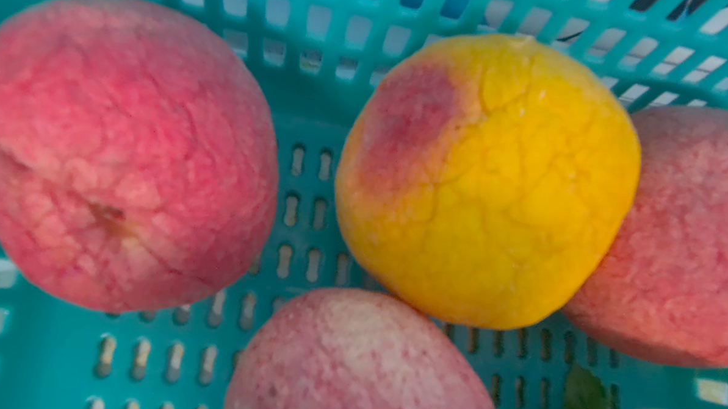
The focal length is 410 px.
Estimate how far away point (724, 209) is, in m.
0.091
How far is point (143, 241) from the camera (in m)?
0.076
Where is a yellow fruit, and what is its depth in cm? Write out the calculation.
Location: (487, 177)
Endpoints: (369, 101), (603, 255)
Size in the image = sqrt((603 - 369)^2 + (255 - 101)^2) = 280 px
Physical size: about 5.9 cm
Distance from the camera = focal length * physical size / size in the image = 410 * 5.9 / 280 = 8.6 cm
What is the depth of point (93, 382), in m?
0.117
